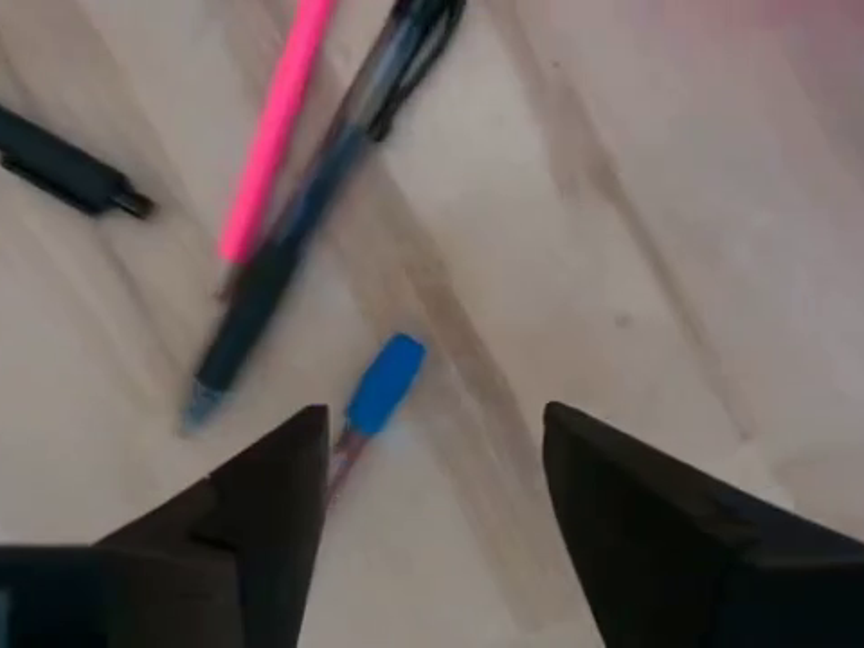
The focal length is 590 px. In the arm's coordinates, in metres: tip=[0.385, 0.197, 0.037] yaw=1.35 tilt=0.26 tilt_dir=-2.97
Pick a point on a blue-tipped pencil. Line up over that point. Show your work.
Blue-tipped pencil: pixel (386, 382)
Going straight down, the gripper lands at: (438, 389)
Error right in the image: about -0.012 m
Error up in the image: about 0.002 m
Image right, in the arm's axes = (cos(yaw), sin(yaw)) = (cos(1.35), sin(1.35)) = (0.219, 0.976)
Image up, in the arm's axes = (-sin(yaw), cos(yaw)) = (-0.976, 0.219)
Move = error right * image right + error up * image up = -0.012 * (0.219, 0.976) + 0.002 * (-0.976, 0.219) = (-0.005, -0.011) m
Goal = tip + move = (0.385, 0.197) + (-0.005, -0.011) = (0.380, 0.186) m
Length of the move = sqrt((-0.005)^2 + (-0.011)^2) = 0.012 m
Lined up already (within 0.02 m)? 0.012 < 0.02, so yes
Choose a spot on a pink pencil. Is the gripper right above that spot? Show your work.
Pink pencil: pixel (272, 135)
Going straight down, the gripper lands at: (438, 389)
Error right in the image: about -0.038 m
Error up in the image: about 0.058 m
Image right, in the arm's axes = (cos(yaw), sin(yaw)) = (cos(1.35), sin(1.35)) = (0.219, 0.976)
Image up, in the arm's axes = (-sin(yaw), cos(yaw)) = (-0.976, 0.219)
Move = error right * image right + error up * image up = -0.038 * (0.219, 0.976) + 0.058 * (-0.976, 0.219) = (-0.065, -0.024) m
Goal = tip + move = (0.385, 0.197) + (-0.065, -0.024) = (0.320, 0.173) m
Length of the move = sqrt((-0.065)^2 + (-0.024)^2) = 0.069 m
Lined up (within 0.02 m)? 0.069 >= 0.02, so no
